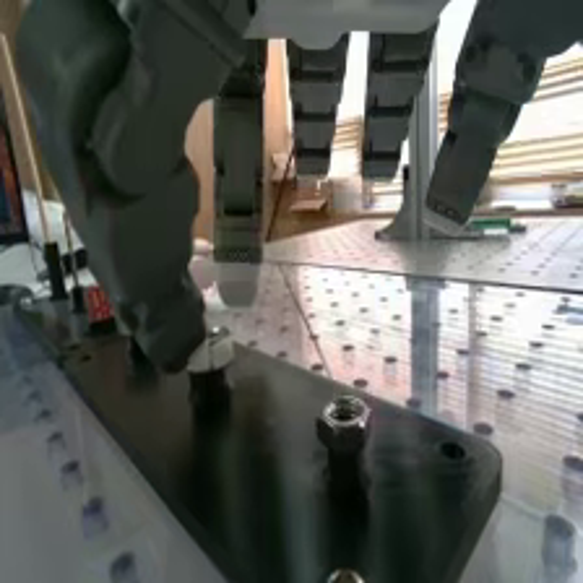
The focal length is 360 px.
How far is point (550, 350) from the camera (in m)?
0.16
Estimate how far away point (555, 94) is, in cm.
199.8
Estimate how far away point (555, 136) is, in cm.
201.9
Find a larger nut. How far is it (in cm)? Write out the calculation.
Position in the image: (344, 422)
Edges: (318, 425), (368, 425)
Size in pixels = 368 - 318 = 50 px
True size ≈ 1.2 cm
Depth = focal length · true size / size in pixels = 360 · 1.2 / 50 = 8.6 cm
